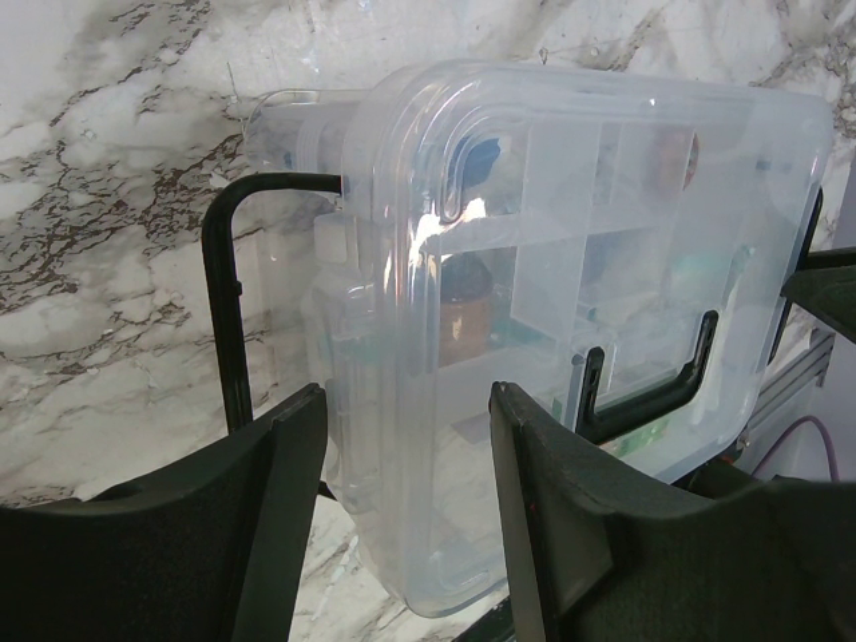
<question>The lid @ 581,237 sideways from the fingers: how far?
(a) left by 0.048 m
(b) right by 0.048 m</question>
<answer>(b)</answer>
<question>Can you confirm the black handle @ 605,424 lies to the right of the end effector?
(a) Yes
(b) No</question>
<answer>(a)</answer>
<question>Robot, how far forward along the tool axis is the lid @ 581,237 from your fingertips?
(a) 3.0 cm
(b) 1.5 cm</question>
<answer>(a)</answer>
